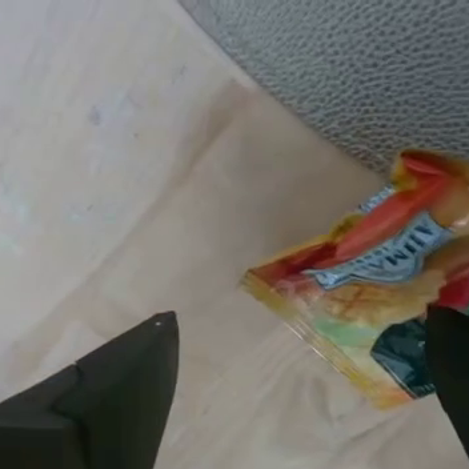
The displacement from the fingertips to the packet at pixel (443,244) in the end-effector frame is 3.3cm right, 2.1cm up and 0.1cm back.
